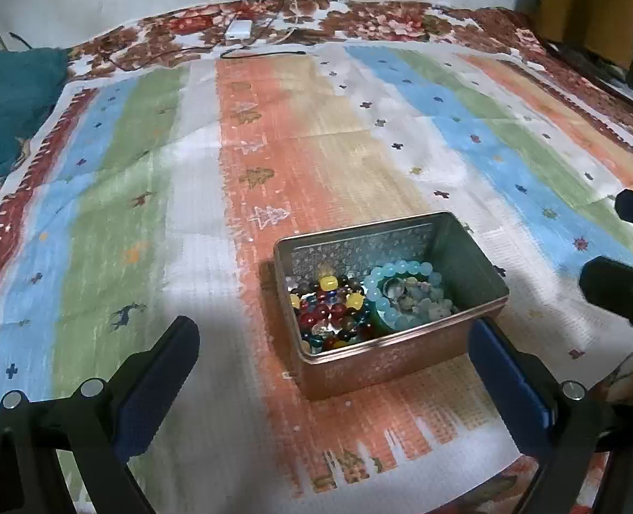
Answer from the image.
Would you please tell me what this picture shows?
Two dark gripper arms reach in from either side of a metal tin holding beaded items, which sits on a striped cloth over a floral fabric.
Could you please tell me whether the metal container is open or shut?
It is open at the top.
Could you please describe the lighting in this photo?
Soft and fairly bright
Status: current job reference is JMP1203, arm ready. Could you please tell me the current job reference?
The current job reference is JMP1203.
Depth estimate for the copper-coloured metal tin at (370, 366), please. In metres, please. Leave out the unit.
0.191
